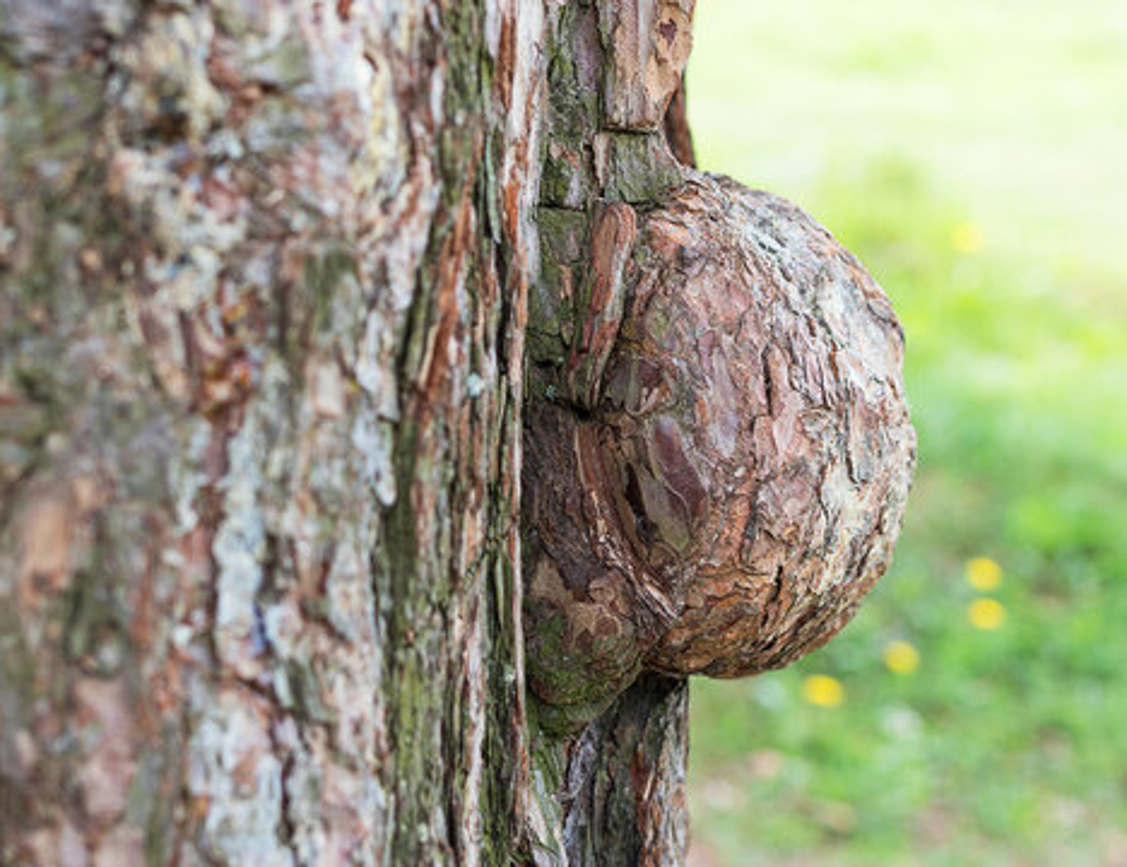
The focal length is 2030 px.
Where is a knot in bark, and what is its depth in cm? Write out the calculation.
Pixel: (711, 453)
Edge pixels: (571, 728), (793, 208)
Size in the image = sqrt((793 - 571)**2 + (728 - 208)**2) = 565 px
Physical size ~ 16.0 cm
Distance from the camera = focal length * physical size / size in the image = 2030 * 16.0 / 565 = 57.5 cm
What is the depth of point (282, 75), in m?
0.451
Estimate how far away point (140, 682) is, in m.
0.451
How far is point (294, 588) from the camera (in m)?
0.466
